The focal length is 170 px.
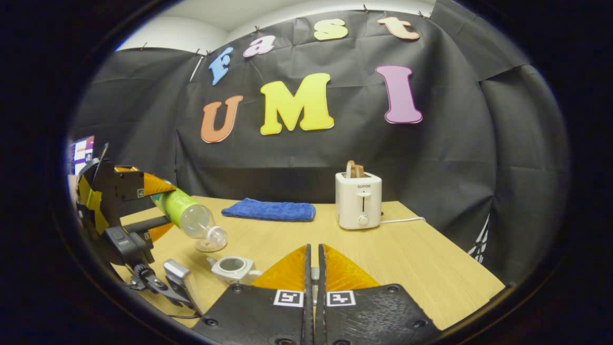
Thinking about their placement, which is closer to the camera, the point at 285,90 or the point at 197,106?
the point at 285,90

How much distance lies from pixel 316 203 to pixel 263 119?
0.559 m

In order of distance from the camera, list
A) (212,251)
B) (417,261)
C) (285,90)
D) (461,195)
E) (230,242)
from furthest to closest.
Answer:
(285,90) > (461,195) > (230,242) > (212,251) > (417,261)

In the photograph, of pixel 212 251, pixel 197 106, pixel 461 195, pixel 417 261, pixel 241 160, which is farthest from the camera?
pixel 197 106

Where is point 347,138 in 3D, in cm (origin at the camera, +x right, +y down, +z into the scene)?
(17.3, -16.5, 68.9)

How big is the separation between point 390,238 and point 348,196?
189 millimetres

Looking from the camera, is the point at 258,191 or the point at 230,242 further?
the point at 258,191

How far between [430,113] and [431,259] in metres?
0.632

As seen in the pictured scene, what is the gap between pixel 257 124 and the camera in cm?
83.7

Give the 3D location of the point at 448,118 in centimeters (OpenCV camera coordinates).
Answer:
(61.5, -27.3, 49.6)

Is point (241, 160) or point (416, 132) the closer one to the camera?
point (416, 132)

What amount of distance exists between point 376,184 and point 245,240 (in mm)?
424

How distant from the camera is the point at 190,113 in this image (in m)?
1.001

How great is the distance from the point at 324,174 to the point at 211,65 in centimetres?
142.1

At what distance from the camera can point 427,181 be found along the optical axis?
1.942ft

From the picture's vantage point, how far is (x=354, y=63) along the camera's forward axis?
0.639 meters

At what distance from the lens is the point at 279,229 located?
52.3cm

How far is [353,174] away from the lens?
1.847ft

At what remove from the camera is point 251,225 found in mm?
544

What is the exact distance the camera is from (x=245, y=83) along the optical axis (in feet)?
2.826

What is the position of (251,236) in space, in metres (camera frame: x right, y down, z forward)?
(-0.172, 0.221, 0.463)

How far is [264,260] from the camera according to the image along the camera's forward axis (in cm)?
33.6

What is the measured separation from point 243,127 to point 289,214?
602 millimetres
